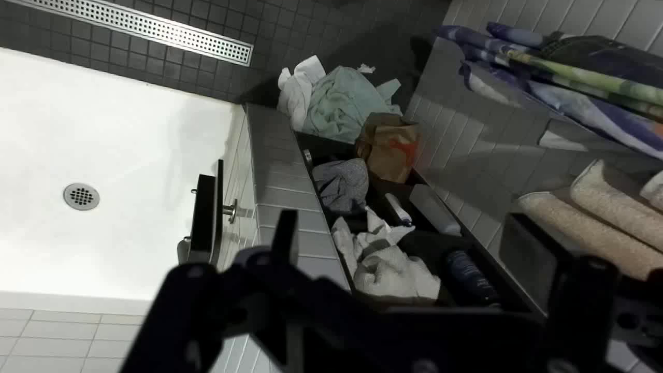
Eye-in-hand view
Tell me the width of the brown paper bag in the real world.
approx. 0.20 m

please estimate depth for the white cloth seen at (296, 84)
approx. 1.32 m

The grey cloth seen at (339, 175) is how far from the camera?
approx. 1.05 m

The white cloth seen at (296, 84) to the grey cloth seen at (339, 175), how far?
approx. 0.45 m

